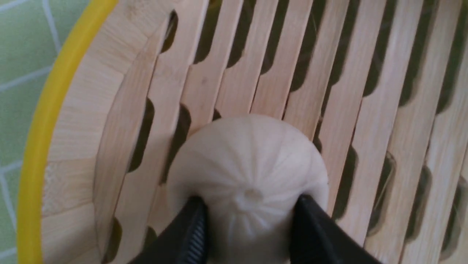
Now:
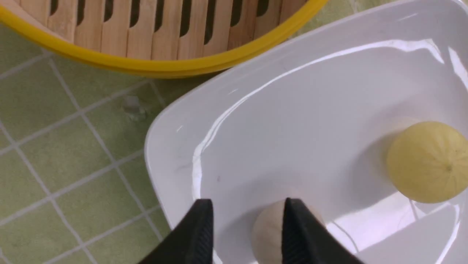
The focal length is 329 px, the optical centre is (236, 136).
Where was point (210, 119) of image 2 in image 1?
out of view
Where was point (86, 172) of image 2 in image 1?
out of view
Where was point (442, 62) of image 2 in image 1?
out of view
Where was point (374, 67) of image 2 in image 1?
out of view
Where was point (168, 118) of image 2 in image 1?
out of view
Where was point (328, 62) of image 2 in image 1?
out of view
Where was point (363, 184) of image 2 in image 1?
out of view
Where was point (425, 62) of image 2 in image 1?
out of view
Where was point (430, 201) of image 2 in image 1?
out of view
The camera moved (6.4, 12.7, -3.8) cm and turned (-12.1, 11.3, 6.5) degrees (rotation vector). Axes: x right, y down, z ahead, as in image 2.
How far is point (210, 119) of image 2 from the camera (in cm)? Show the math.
Match in image 1: out of view, so can't triangulate
Depth by eye: about 21.5 cm
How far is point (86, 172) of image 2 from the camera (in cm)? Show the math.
Match in image 1: out of view, so can't triangulate
Depth by eye: about 21.8 cm
